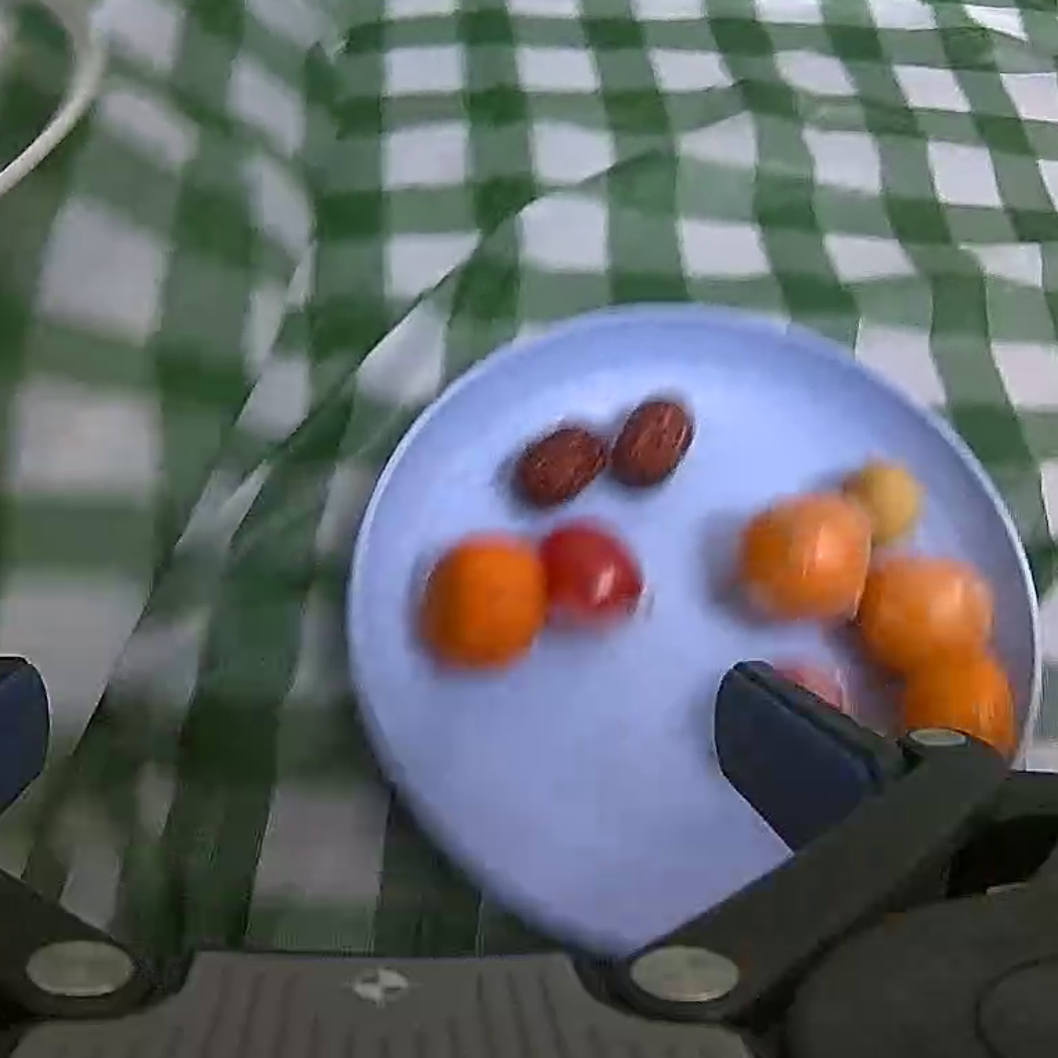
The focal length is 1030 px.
### The large orange at [484, 592] or the wrinkled date at [653, 441]: which one is nearer the camera?
large orange

### So how far away from us is the light blue plate in this picture, in cm? No need to be exact. Leave out the unit.
25

### How broad is the large orange at [484, 592], in cm? No need to be exact. Leave out the unit.
3

